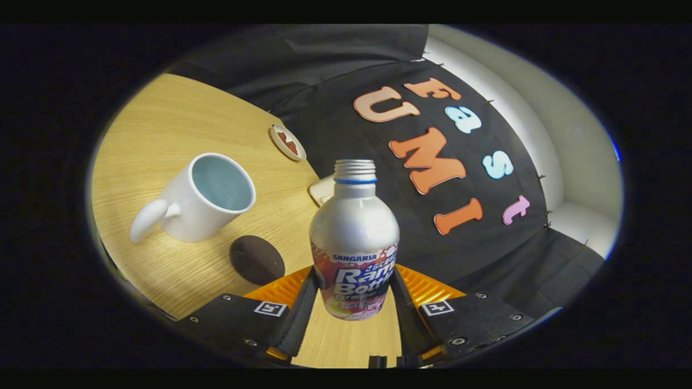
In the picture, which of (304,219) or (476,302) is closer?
(476,302)

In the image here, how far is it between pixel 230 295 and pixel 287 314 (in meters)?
0.038

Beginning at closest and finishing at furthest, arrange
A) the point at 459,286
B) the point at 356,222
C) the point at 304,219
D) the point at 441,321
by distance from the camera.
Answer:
the point at 441,321 → the point at 356,222 → the point at 304,219 → the point at 459,286

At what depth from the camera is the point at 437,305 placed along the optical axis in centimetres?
6.8

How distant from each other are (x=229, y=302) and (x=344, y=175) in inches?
4.51

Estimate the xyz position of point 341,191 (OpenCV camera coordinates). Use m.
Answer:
(-0.003, -0.002, 0.119)

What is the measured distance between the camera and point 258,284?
0.210 metres

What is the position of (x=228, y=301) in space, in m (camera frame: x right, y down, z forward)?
(-0.065, 0.067, 0.066)

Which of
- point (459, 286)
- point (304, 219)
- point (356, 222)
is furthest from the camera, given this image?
point (459, 286)

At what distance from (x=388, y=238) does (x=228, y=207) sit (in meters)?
0.201

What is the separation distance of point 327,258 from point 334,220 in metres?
0.030

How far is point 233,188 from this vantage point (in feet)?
0.643

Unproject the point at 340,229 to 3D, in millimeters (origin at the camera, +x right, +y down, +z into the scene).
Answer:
(-3, 25, 110)

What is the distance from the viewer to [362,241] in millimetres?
107

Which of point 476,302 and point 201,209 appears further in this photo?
point 201,209

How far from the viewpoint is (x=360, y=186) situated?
116mm

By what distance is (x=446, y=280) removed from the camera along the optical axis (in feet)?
2.630

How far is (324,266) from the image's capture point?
11.8 cm

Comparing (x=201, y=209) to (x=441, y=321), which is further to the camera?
(x=201, y=209)

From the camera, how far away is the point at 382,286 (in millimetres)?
126

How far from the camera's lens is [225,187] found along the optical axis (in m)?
0.196

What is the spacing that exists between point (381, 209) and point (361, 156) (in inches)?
33.54

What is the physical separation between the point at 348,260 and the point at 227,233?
21.2 cm
